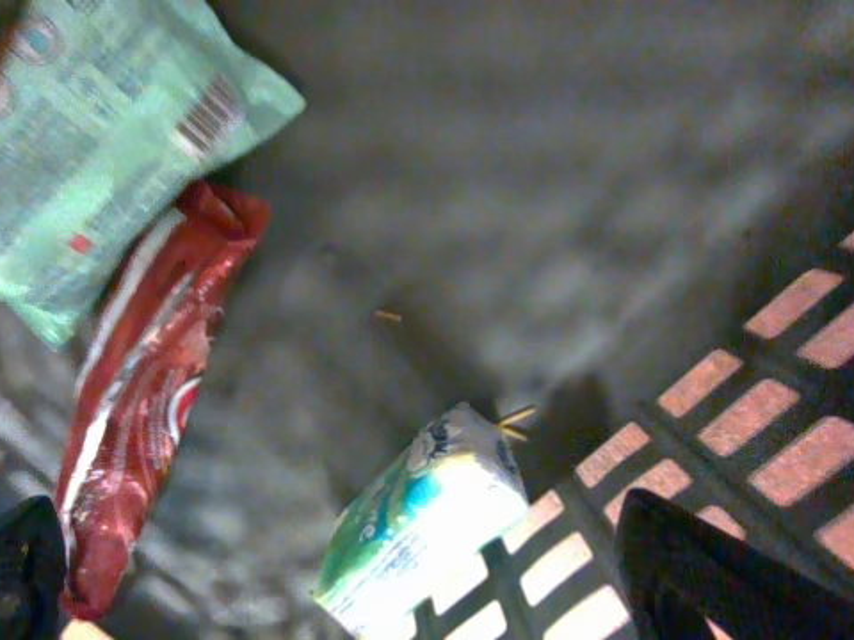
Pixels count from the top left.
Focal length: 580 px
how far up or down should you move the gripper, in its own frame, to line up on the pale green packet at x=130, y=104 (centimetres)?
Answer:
5.5 centimetres up
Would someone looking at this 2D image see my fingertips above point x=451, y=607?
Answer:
yes
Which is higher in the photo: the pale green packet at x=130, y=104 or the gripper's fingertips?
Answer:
the pale green packet at x=130, y=104
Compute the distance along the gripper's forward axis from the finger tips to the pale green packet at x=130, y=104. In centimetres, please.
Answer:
10.7 centimetres
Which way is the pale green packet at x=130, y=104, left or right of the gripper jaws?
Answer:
left
